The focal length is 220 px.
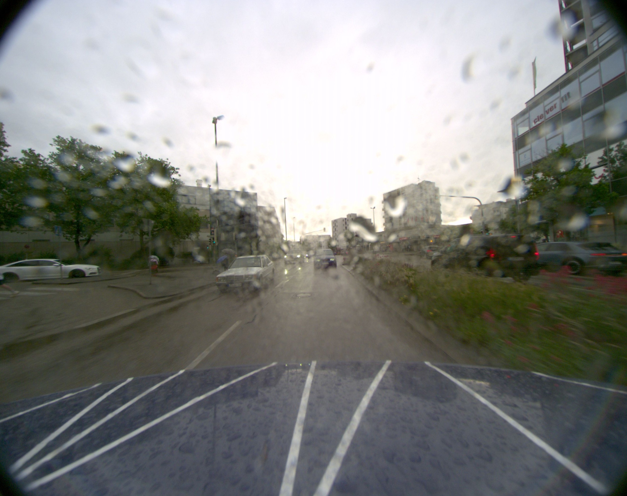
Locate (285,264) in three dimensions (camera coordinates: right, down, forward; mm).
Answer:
(-3181, 1518, 23982)

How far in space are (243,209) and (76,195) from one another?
2682 centimetres

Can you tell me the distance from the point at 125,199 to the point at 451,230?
75.0 meters

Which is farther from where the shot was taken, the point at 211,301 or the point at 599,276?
the point at 599,276

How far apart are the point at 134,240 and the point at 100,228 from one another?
9504mm

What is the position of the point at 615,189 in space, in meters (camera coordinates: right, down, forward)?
(23.97, -4.79, 17.53)

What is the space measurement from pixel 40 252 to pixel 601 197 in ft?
211

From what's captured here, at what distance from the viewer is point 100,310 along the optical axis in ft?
23.2

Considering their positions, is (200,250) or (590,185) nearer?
(590,185)

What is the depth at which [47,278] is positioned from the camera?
1424 centimetres

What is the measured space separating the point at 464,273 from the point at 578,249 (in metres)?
9.17

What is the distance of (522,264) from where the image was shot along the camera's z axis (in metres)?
7.39

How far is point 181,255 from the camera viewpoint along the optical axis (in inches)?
1456

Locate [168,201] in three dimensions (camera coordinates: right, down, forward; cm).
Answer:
(-1922, -645, 2894)

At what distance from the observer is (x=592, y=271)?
31.7ft

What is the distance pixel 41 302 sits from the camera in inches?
328

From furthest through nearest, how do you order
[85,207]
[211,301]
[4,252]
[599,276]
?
[4,252], [85,207], [599,276], [211,301]

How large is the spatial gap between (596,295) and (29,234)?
53852 millimetres

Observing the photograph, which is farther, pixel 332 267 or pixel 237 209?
pixel 237 209

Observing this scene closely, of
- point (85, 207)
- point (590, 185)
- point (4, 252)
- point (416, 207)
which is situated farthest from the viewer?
point (416, 207)

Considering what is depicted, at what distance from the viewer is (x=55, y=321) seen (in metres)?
6.17

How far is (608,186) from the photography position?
1703cm

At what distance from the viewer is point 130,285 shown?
36.2 feet
